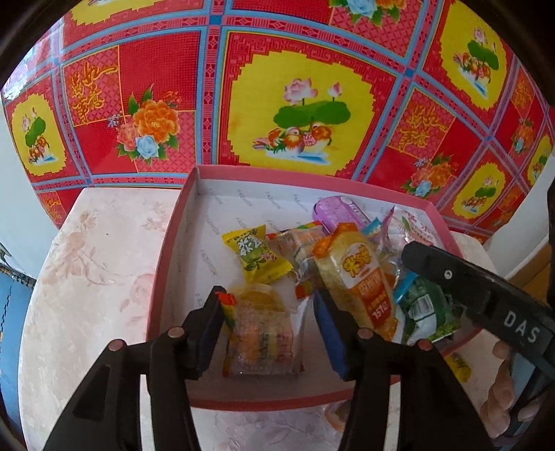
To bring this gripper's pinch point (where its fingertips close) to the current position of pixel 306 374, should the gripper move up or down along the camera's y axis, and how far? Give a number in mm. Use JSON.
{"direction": "down", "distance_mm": 52}

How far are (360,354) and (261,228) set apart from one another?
111 mm

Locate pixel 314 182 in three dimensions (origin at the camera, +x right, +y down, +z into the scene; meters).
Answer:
(0.044, -0.051, 0.193)

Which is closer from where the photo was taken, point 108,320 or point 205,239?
point 108,320

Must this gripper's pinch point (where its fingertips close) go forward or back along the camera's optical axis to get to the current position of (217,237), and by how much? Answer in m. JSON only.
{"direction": "forward", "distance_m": 0.032}

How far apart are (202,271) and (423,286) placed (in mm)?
167

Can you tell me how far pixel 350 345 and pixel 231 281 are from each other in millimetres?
93

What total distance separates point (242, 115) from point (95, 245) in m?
0.163

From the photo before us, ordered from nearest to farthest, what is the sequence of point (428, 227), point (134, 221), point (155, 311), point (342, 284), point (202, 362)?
point (202, 362) → point (155, 311) → point (342, 284) → point (134, 221) → point (428, 227)

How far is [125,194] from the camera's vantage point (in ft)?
0.580

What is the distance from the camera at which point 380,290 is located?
122 millimetres

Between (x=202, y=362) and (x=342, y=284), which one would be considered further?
(x=342, y=284)

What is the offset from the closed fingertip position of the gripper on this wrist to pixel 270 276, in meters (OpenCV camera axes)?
(0.001, -0.007, 0.009)

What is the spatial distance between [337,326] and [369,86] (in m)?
0.165

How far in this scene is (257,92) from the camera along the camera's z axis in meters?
0.129

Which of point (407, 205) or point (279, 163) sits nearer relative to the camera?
point (279, 163)

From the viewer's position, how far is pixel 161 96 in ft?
0.396

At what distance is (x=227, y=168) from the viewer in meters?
0.173

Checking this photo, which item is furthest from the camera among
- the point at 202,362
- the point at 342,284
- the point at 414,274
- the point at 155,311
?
the point at 414,274

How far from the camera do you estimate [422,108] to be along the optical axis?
125 mm

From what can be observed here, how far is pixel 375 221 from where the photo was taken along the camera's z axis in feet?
0.536

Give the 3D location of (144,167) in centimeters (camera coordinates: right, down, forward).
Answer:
(-12.1, -6.6, 17.2)

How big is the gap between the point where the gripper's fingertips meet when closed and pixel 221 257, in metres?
0.045

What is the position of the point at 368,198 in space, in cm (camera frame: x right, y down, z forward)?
(10.8, -4.0, 20.8)

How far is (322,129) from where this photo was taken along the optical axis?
6.05 inches

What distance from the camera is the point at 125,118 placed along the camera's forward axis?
0.418ft

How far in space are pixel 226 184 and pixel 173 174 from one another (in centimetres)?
5.6
